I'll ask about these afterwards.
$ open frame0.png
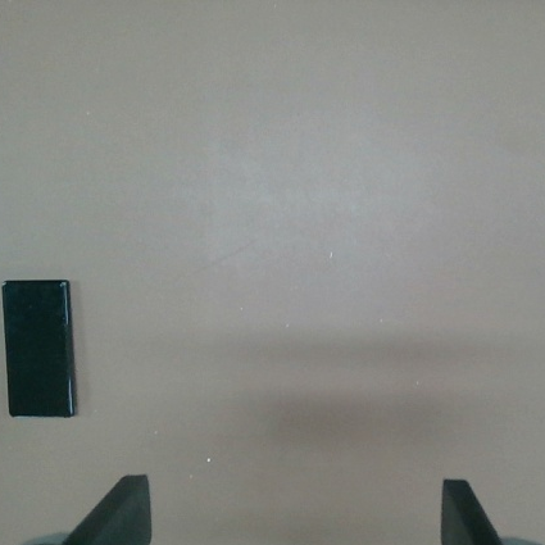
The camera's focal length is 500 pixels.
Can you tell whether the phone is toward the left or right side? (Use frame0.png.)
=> left
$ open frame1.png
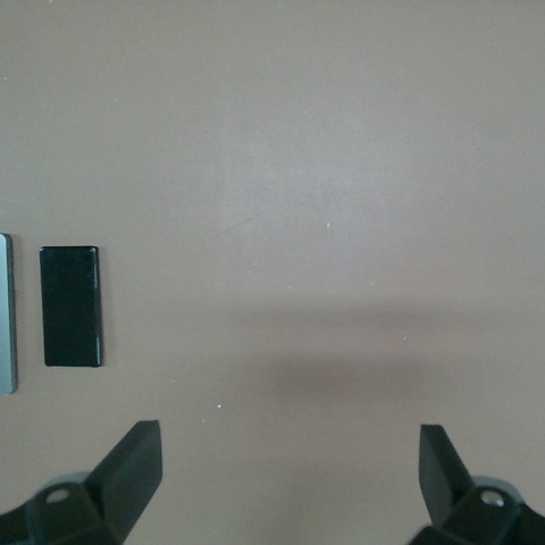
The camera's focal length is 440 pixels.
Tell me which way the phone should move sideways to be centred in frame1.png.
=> right
